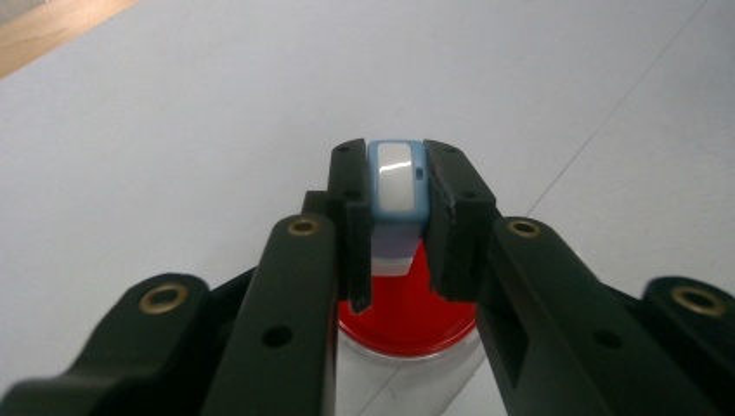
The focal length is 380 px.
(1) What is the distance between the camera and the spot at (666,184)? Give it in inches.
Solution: 7.1 inches
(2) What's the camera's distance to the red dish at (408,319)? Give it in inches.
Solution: 5.7 inches
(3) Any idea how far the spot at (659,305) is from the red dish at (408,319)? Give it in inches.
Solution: 3.7 inches
